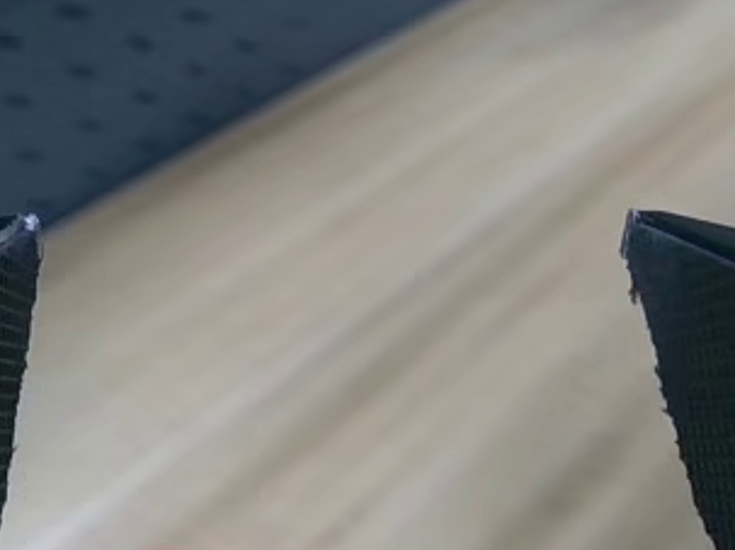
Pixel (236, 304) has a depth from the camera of 32.3cm.
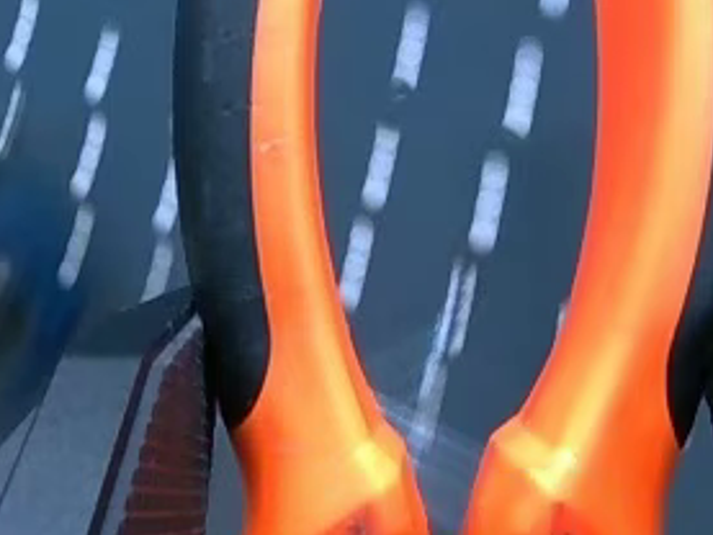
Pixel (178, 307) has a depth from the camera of 8.9cm.
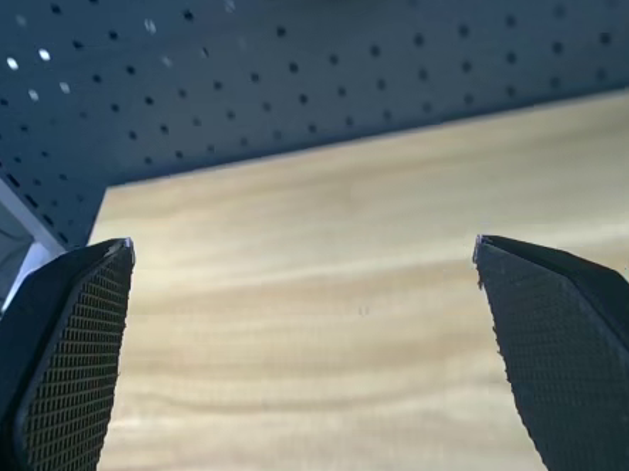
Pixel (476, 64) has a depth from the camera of 32.1cm.
